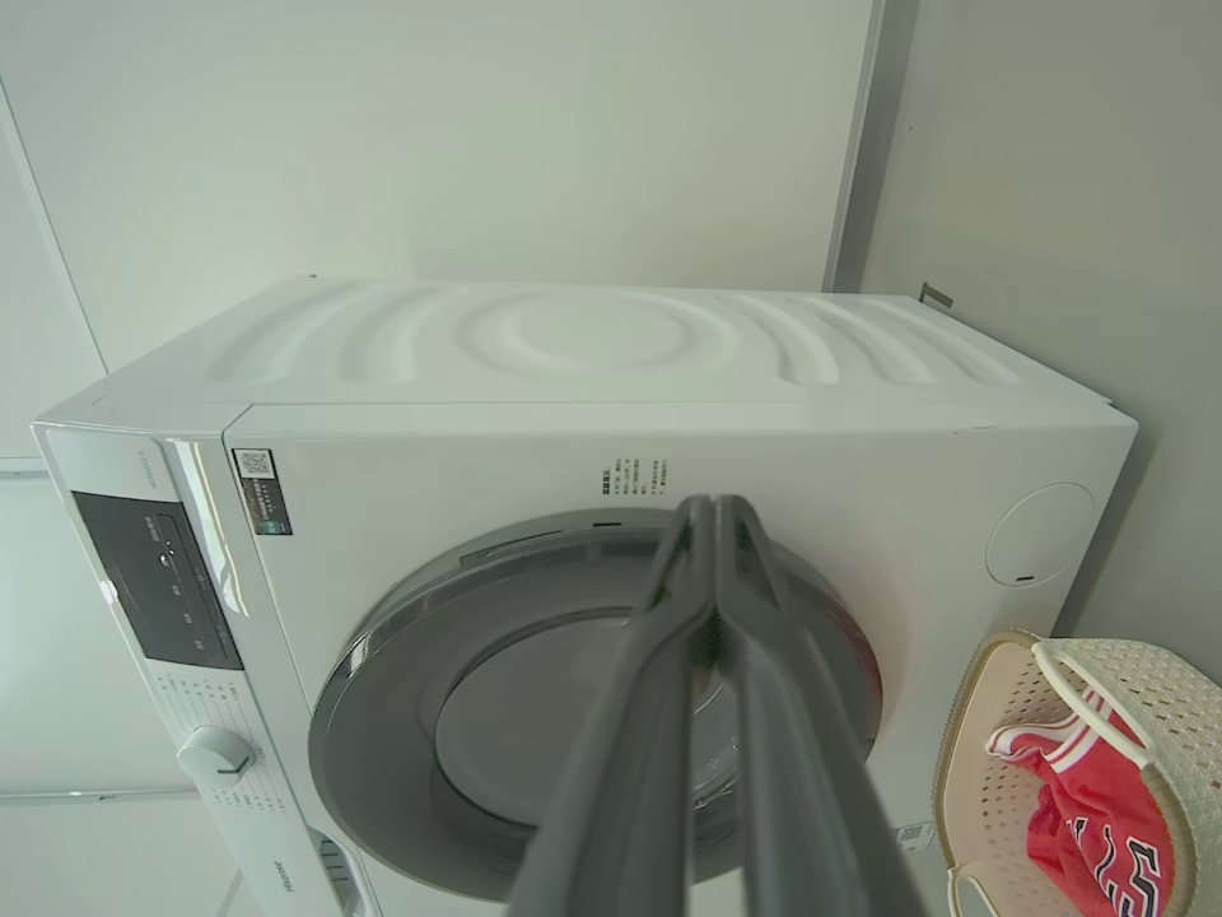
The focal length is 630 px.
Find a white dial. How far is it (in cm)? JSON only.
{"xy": [214, 755], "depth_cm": 49.4}
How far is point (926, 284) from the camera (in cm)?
89.4
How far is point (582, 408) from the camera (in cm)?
45.8
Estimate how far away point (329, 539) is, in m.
0.429
